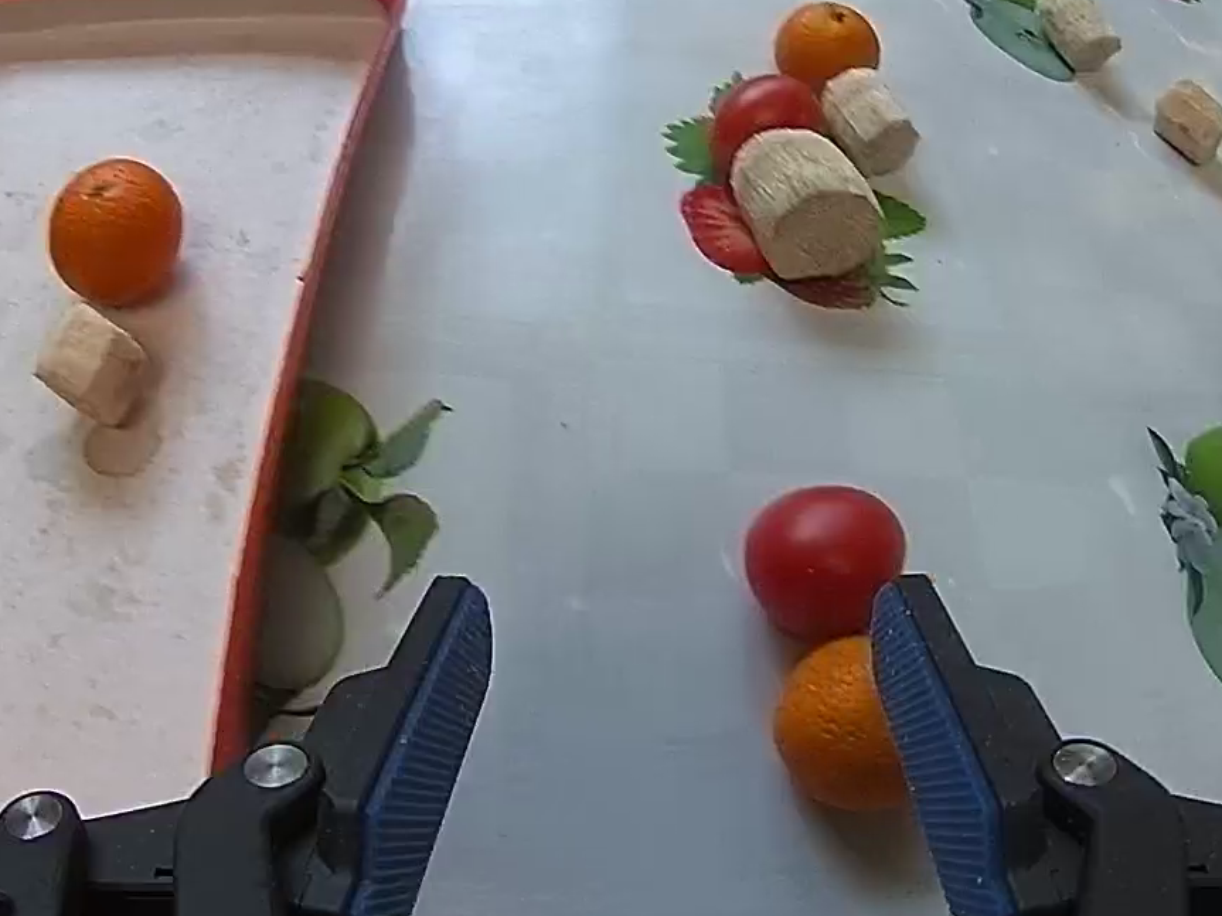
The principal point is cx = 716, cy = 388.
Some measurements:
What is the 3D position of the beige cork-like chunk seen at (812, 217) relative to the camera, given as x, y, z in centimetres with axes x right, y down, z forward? [3.4, -3.9, 21.9]
